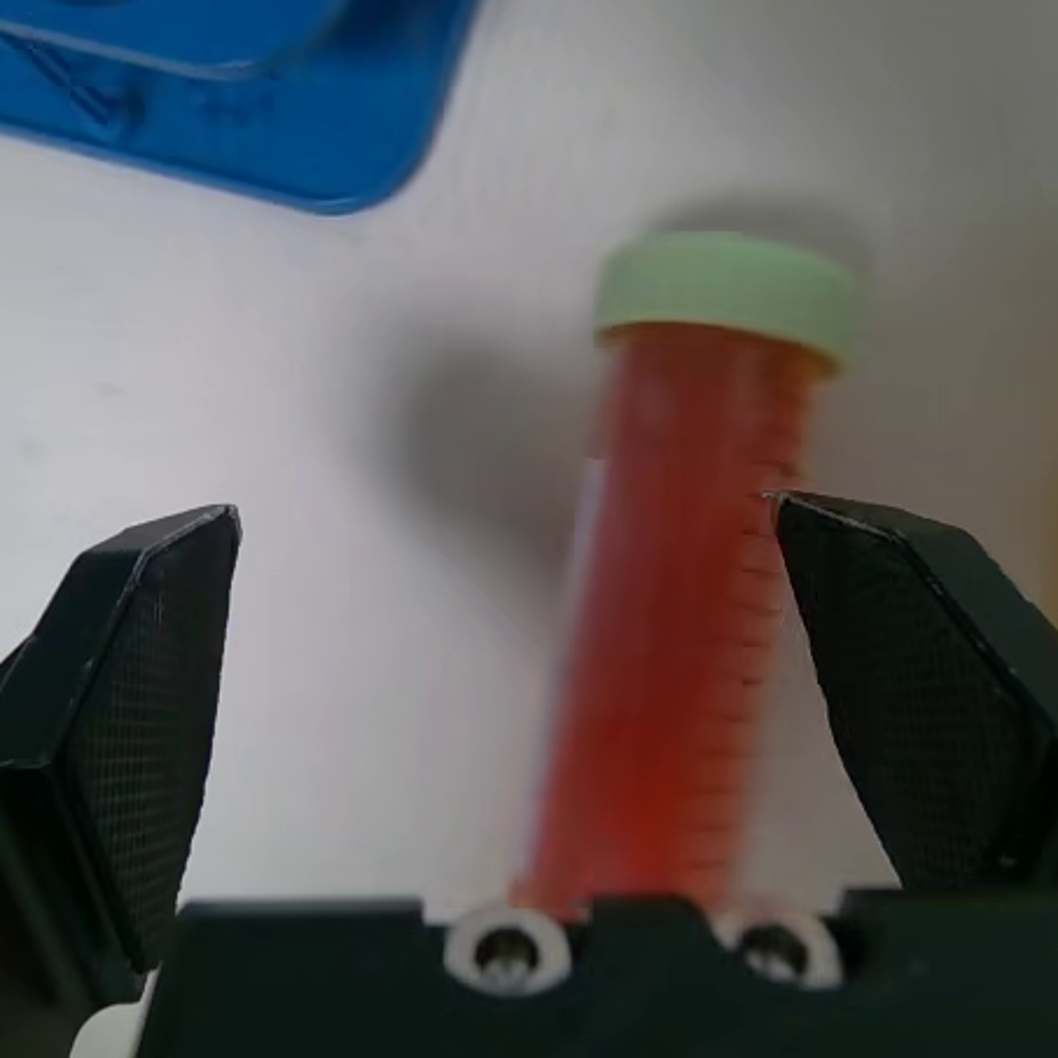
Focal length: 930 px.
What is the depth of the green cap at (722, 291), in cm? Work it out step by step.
Real size ≈ 3.2 cm
Edges: (603, 276), (858, 309)
Apparent size = √((858 − 603)² + (309 − 276)²) = 257 px
Distance from the camera = focal length × real size / apparent size = 930 × 3.2 / 257 = 11.6 cm
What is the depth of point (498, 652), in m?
0.138
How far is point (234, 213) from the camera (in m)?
0.150
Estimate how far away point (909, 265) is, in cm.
12.7
